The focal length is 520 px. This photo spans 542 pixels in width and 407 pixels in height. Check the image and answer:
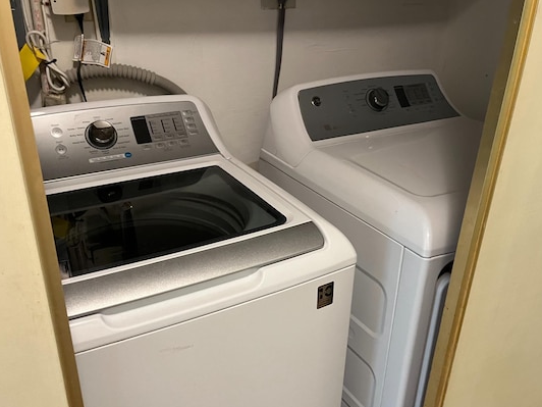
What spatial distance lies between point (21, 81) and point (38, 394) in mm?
395

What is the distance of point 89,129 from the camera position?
1189mm

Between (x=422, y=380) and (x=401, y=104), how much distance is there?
0.79 m

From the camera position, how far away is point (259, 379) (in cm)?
97

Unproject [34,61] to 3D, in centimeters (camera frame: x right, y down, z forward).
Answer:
(-58, -35, 125)

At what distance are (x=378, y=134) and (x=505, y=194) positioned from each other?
23.9 inches

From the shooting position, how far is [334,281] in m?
0.96

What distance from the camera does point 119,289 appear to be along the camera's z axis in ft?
2.60

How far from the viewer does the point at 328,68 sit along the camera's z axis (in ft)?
5.62

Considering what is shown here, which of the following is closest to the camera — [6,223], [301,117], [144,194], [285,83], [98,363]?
[6,223]

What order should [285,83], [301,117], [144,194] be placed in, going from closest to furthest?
[144,194], [301,117], [285,83]

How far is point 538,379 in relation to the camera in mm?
1234

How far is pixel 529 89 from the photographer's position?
2.60 feet

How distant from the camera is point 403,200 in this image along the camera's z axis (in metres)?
1.06

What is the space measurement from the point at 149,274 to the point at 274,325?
249 millimetres

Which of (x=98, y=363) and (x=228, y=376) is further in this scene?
(x=228, y=376)

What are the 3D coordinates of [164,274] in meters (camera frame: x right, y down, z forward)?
(-0.17, 0.12, 0.83)

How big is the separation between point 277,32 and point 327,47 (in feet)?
0.64

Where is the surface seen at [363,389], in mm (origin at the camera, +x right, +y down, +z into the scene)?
(227, 457, 1274)

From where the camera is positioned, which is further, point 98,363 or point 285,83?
point 285,83

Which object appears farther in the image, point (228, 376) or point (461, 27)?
point (461, 27)

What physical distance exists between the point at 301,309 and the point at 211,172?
448mm

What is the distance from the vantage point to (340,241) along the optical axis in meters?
0.97
